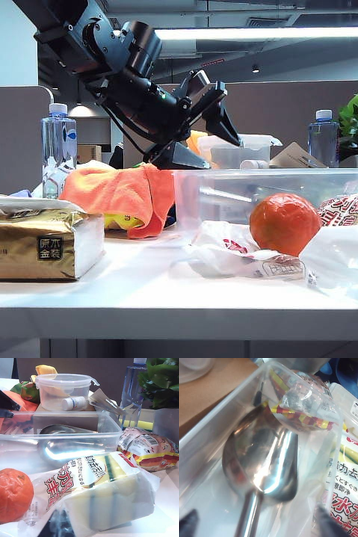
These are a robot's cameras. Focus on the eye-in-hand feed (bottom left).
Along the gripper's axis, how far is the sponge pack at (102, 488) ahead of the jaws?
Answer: About 92 mm
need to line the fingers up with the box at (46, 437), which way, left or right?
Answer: Left
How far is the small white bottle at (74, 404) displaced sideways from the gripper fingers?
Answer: Right: 11 mm
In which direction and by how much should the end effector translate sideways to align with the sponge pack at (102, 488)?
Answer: Right: 45 mm
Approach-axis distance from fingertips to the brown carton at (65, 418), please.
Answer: About 355 mm
